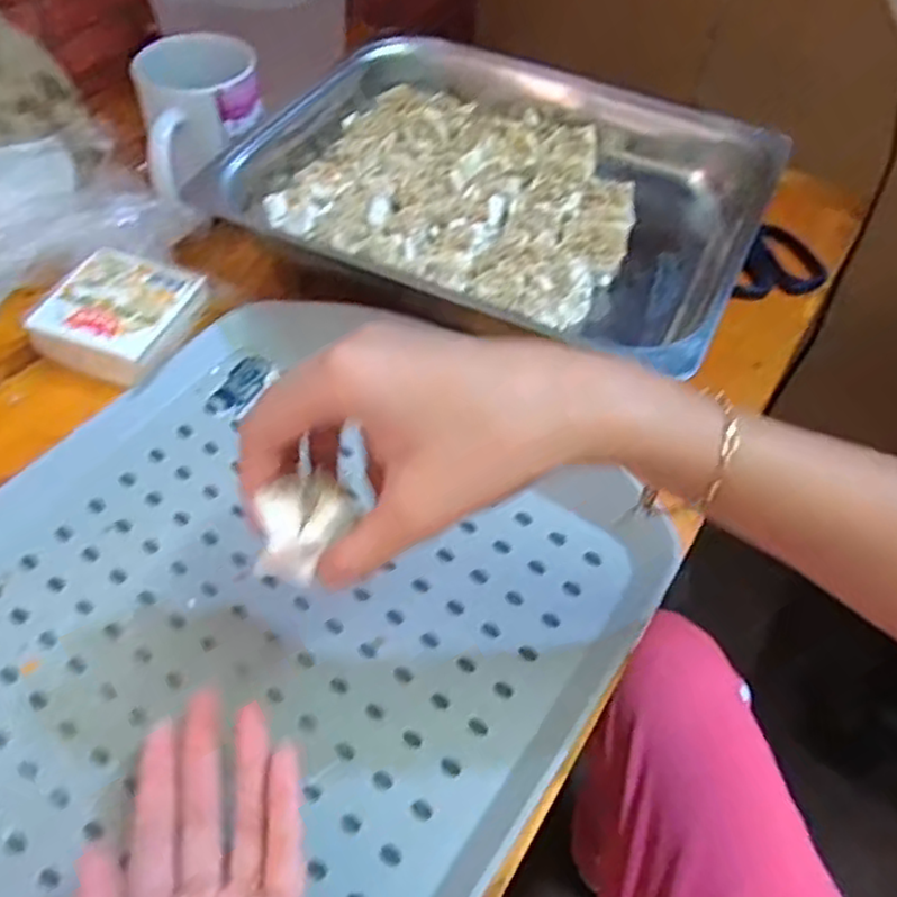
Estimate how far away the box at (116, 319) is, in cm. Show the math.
Edges: (48, 293), (183, 343)
Actual span ~ 8.7 cm
Span in the image = sqrt((183 - 48)**2 + (343 - 293)**2) = 144 px
Focal length ~ 790 px
Distance from the camera = focal length * actual span / span in the image = 790 * 8.7 / 144 = 47.7 cm
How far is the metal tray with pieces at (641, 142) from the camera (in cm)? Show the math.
Edges: (185, 184), (715, 334)
Actual span ~ 37.0 cm
Span in the image = sqrt((715 - 185)**2 + (334 - 184)**2) = 551 px
Distance from the camera = focal length * actual span / span in the image = 790 * 37.0 / 551 = 53.0 cm
